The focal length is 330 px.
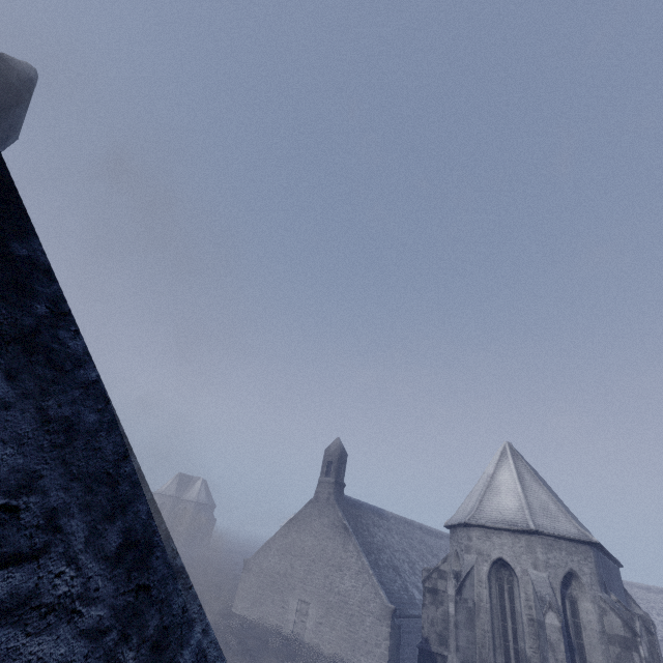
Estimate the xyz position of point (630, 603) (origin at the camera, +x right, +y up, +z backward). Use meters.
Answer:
(17.14, -15.60, -19.02)

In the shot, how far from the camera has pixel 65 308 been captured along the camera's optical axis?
1.48m

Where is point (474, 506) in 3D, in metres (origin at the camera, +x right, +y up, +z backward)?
(7.15, -8.70, -16.52)

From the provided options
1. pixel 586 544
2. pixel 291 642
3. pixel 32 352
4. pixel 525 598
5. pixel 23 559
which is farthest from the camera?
pixel 291 642

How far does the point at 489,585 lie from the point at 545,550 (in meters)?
2.82

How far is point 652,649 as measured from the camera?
44.6ft

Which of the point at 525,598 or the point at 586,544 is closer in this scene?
the point at 525,598

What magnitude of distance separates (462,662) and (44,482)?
18.1m

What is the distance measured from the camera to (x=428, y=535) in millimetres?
34938

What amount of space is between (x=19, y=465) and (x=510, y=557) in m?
18.2

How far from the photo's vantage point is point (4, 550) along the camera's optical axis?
111 cm

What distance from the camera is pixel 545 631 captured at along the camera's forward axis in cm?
1187

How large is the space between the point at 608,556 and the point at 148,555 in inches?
933

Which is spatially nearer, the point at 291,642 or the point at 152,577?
the point at 152,577

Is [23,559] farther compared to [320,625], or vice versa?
[320,625]

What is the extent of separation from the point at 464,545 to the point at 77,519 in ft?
60.8

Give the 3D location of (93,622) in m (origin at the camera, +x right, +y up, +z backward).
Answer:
(-0.88, -1.07, -1.22)

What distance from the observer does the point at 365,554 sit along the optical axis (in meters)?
22.1

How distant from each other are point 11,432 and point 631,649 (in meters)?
19.7

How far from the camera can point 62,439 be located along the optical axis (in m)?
1.29

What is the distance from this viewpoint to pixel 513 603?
45.2 feet

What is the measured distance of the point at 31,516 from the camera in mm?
1176

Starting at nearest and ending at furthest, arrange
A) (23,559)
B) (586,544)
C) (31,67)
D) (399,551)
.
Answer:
1. (23,559)
2. (31,67)
3. (586,544)
4. (399,551)
